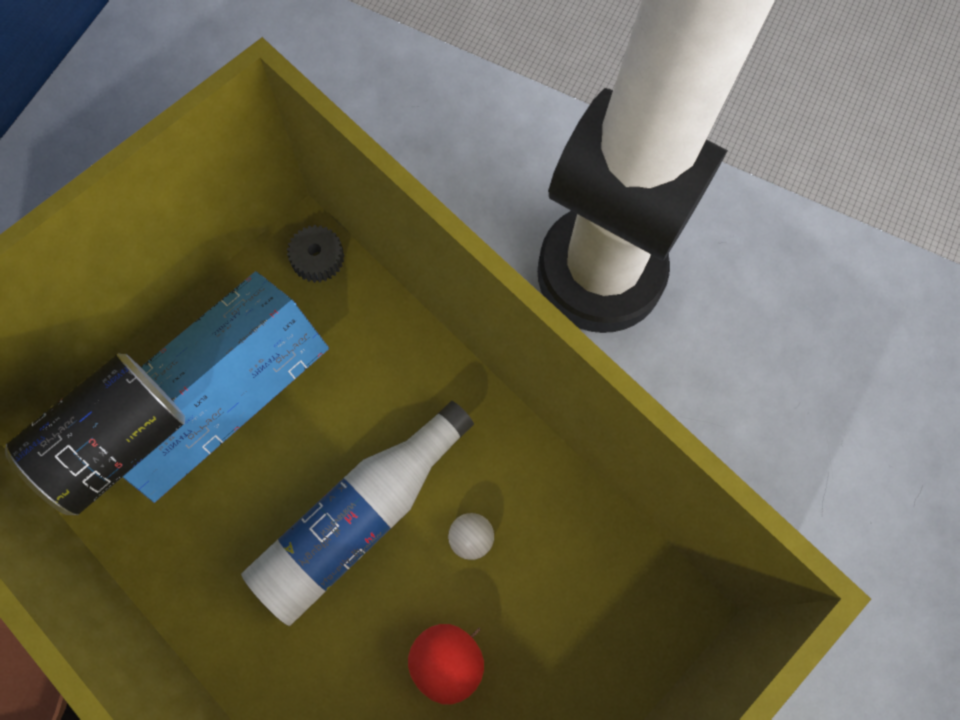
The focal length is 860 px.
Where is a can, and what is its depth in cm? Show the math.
Position in the image: (94, 436)
Edge pixels: (31, 488), (154, 383)
Span in the image = √((154 - 31)² + (488 - 383)²) = 162 px
Actual span ≈ 11.1 cm
Distance = focal length × actual span / span in the image = 860 × 11.1 / 162 = 58.9 cm
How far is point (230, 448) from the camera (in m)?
0.796
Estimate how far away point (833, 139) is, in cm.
194.0
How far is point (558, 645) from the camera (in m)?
0.746
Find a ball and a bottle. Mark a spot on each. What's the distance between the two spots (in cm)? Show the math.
Ball: pixel (471, 536), depth ≈ 73.5 cm
Bottle: pixel (350, 519), depth ≈ 71.8 cm
Gap across the image ≈ 10.2 cm
Depth gap = 73.5 - 71.8 = 1.7 cm
Straight-line distance = √(gap across the image² + depth gap²) = √(10.2² + 1.7²) = 10.3 cm
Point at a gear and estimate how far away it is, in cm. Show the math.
Position in the image: (312, 245)
Edge pixels: (307, 228), (324, 280)
Span in the image = √((324 - 307)² + (280 - 228)²) = 55 px
Actual span ≈ 5.5 cm
Distance = focal length × actual span / span in the image = 860 × 5.5 / 55 = 86.0 cm
